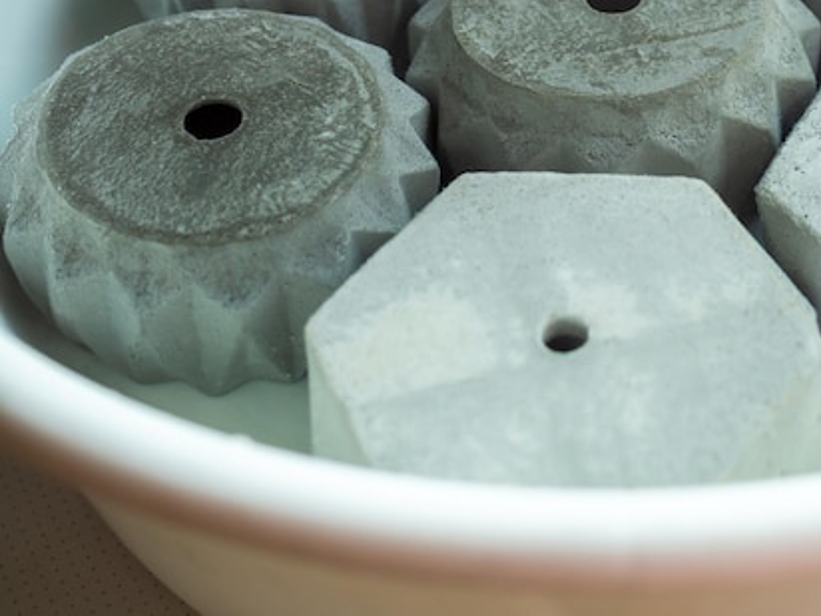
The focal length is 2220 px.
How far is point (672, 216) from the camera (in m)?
0.462
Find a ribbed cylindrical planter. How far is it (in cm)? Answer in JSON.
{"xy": [618, 52], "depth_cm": 50.5}
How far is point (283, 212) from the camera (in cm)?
47.1
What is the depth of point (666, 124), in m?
0.497
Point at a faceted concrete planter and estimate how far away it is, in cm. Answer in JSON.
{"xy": [570, 341], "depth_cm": 44.1}
